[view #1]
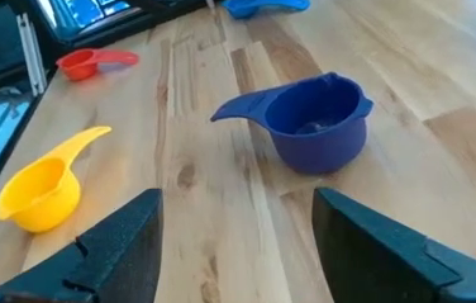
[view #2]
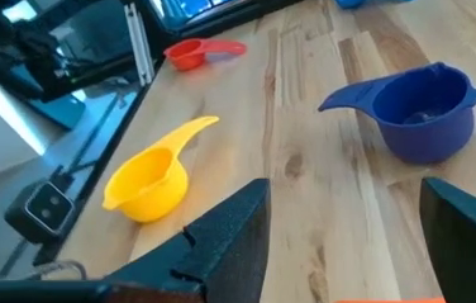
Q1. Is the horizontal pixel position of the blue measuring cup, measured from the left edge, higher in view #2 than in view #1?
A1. yes

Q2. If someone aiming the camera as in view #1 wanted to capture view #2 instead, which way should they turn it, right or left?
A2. left

